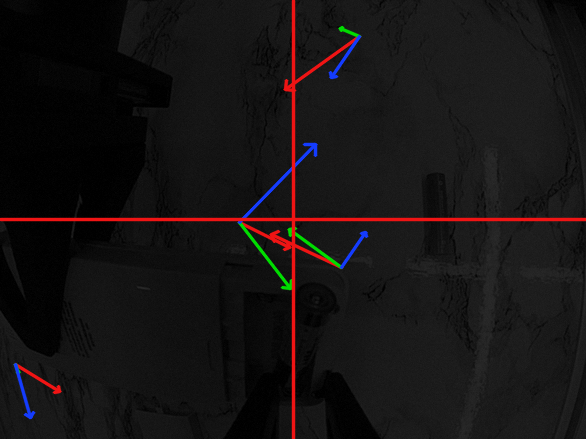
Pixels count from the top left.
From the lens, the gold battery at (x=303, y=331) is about 3 inches away.
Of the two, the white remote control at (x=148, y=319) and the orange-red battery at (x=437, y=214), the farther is the orange-red battery.
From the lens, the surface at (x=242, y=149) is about 8 inches away.
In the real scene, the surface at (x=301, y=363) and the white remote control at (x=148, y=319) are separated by 2 inches, point to point.
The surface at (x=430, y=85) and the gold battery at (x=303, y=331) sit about 6 inches from each other.
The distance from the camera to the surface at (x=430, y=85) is 6 inches.
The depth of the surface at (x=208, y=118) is 8 inches.
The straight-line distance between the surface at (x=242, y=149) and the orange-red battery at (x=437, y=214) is 5 inches.
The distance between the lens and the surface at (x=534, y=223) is 5 inches.
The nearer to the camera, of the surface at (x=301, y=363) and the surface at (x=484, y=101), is the surface at (x=301, y=363).
